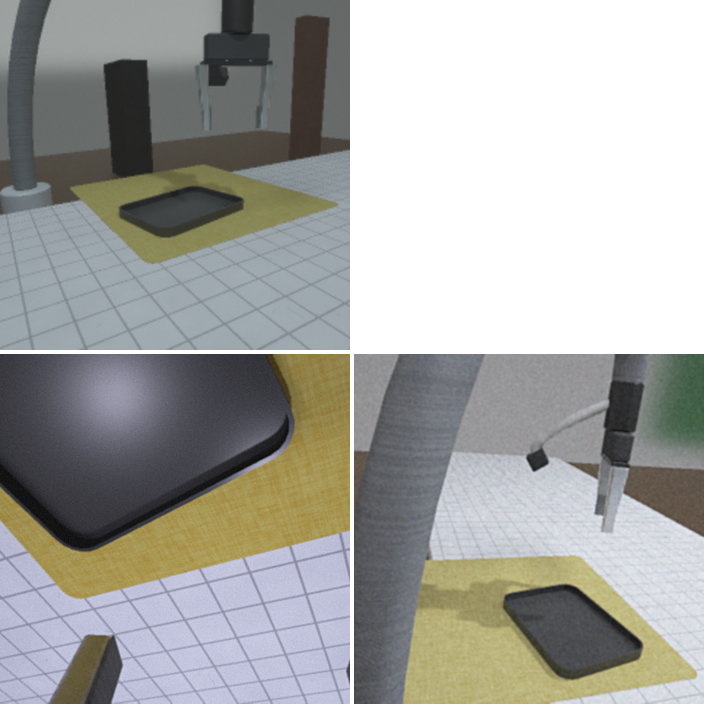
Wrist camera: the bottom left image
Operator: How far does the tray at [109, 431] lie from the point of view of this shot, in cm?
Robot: approx. 21.3 cm
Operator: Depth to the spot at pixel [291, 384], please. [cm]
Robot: approx. 18.0 cm
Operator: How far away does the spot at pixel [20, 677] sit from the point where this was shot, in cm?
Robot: approx. 40.0 cm
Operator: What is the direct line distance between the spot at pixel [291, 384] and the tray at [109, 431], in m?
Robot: approx. 0.107 m
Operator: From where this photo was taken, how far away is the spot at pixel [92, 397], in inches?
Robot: approx. 8.0 in
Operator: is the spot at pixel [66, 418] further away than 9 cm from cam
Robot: yes
